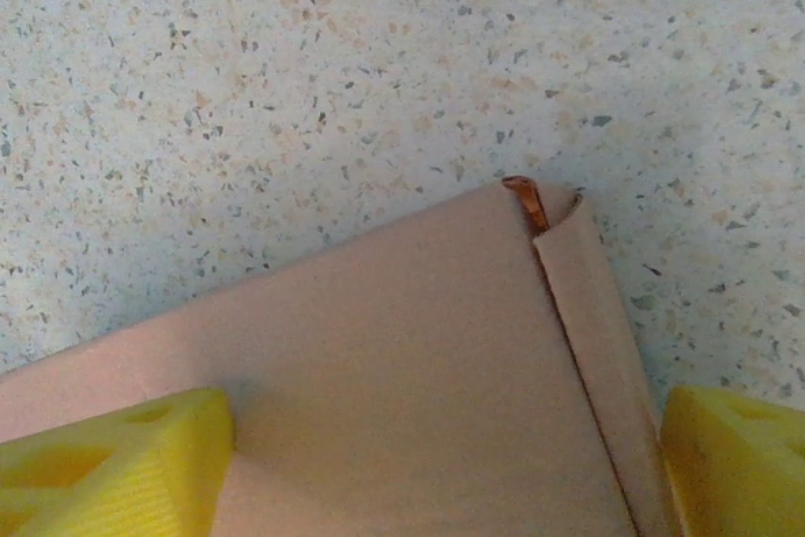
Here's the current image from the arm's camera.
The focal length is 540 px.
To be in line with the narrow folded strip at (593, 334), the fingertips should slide 0.023 m to the right.
